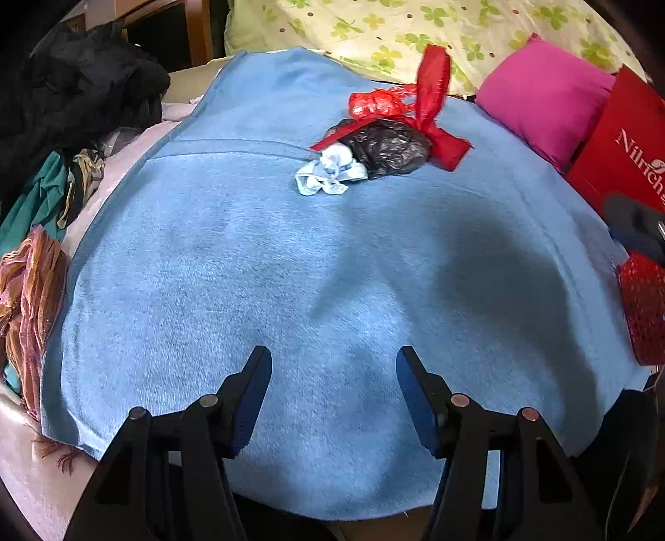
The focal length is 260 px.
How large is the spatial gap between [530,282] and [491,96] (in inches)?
23.39

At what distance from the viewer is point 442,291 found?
0.529ft

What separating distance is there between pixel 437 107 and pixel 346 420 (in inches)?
10.98

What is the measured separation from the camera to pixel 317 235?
0.181m

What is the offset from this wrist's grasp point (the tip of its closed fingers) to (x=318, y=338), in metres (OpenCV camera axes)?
(-0.008, -0.004, 0.015)

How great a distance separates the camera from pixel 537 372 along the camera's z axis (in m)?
0.126

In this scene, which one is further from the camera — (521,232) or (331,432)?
(521,232)

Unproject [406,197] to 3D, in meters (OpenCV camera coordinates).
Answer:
(0.068, -0.079, 0.213)

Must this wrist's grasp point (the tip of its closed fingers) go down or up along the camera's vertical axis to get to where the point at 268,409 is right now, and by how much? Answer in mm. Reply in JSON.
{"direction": "down", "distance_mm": 35}

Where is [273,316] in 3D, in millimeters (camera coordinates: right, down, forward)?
(-35, 19, 151)

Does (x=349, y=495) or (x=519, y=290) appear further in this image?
(x=519, y=290)

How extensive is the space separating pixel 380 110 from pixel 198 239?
0.270 metres

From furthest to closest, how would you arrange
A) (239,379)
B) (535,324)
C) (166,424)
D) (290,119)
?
1. (290,119)
2. (535,324)
3. (239,379)
4. (166,424)

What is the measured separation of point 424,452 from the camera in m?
0.114

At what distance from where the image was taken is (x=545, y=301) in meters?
0.157

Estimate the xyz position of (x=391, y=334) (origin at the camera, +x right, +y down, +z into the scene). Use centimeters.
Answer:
(3.5, 2.9, 14.3)

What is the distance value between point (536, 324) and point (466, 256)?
3.15 inches

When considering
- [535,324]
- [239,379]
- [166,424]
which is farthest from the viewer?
[535,324]

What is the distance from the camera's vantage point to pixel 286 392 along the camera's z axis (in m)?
0.132

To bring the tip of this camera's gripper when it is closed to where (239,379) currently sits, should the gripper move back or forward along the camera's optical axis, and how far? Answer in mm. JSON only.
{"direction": "back", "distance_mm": 43}

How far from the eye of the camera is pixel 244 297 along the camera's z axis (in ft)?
0.513

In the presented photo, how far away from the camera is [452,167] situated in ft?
0.774

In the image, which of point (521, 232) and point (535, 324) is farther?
point (521, 232)

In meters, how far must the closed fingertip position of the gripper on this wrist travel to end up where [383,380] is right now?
0.034

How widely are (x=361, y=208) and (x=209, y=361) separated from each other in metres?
0.159

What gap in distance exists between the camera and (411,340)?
0.141 m

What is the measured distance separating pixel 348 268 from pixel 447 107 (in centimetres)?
49.5
